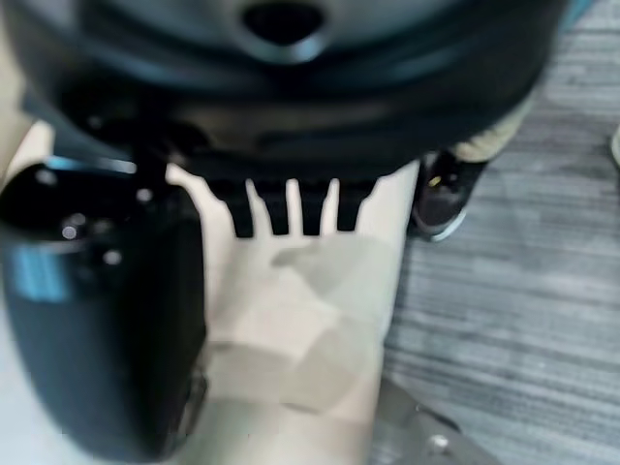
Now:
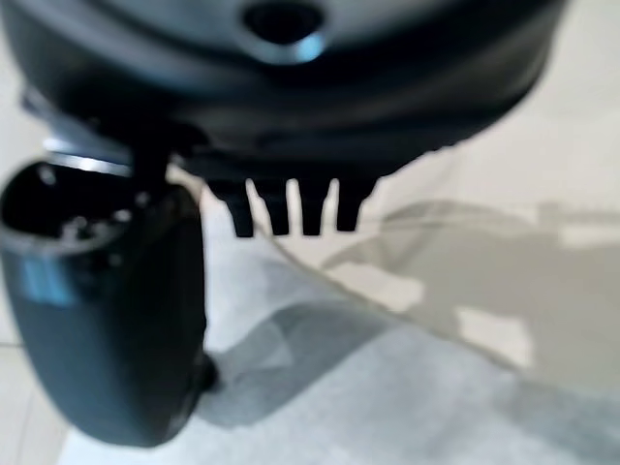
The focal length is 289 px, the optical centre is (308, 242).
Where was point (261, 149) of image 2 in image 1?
on the gripper
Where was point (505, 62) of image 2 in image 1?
on the gripper
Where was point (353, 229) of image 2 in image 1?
on the gripper
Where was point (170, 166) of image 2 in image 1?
on the gripper
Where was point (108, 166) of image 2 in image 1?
moved
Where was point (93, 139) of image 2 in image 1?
on the gripper
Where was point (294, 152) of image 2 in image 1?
on the gripper
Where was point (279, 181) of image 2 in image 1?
on the gripper
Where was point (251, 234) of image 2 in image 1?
on the gripper
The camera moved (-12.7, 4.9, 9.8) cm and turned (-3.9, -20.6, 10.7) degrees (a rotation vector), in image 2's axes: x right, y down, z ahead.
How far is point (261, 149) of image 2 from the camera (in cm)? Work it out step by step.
In image 1: it moves with the camera, so can't triangulate
Depth by eye ≈ 6.3 cm
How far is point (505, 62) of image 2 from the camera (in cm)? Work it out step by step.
In image 1: it moves with the camera, so can't triangulate
Depth by eye ≈ 4.6 cm
